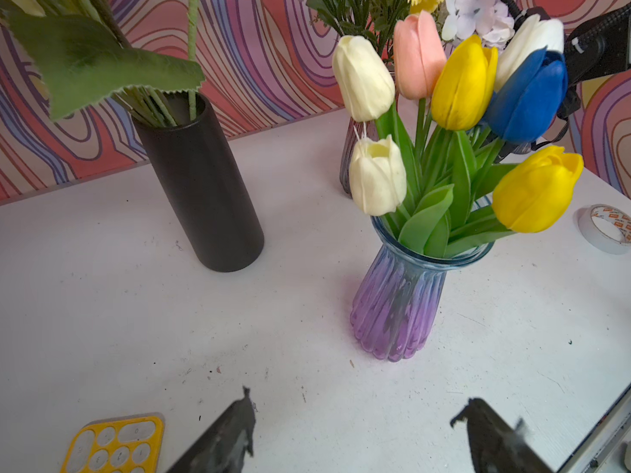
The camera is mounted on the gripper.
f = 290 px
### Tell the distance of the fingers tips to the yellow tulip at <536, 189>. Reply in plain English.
Distance from the fingertips to the yellow tulip at <536, 189>: 12.6 centimeters.

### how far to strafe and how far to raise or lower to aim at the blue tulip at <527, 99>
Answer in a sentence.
To point right at the blue tulip at <527, 99>, I need to shift 8.7 centimeters to the right and 8.7 centimeters up.

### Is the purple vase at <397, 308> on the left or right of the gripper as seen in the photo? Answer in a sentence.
To line up with the purple vase at <397, 308>, the gripper must shift right.

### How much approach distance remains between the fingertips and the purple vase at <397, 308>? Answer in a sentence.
The remaining forward travel before the fingers are even with the purple vase at <397, 308> is 17.1 centimeters.

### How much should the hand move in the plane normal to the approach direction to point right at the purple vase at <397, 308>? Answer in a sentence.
The in-plane displacement from the gripper axis to the purple vase at <397, 308> amounts to 4.1 centimeters to the right and 8.7 centimeters down.

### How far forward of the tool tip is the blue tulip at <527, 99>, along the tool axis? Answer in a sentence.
The fingertips would draw level with the blue tulip at <527, 99> after a forward move of 10.2 centimeters.

